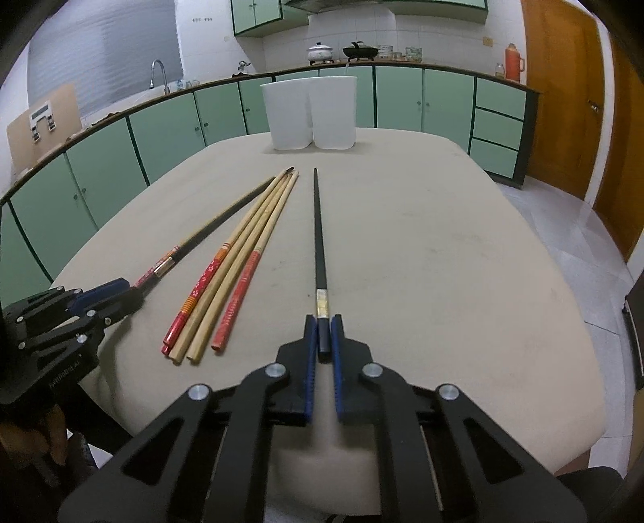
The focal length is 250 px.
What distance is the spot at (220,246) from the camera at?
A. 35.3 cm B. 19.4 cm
B
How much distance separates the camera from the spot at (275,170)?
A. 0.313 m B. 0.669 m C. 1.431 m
A
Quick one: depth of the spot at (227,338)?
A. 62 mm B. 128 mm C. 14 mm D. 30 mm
B
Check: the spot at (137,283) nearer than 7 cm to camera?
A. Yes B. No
B
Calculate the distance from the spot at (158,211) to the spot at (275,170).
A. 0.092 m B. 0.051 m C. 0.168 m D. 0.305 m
C
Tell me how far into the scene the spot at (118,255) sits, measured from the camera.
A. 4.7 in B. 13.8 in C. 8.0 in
C
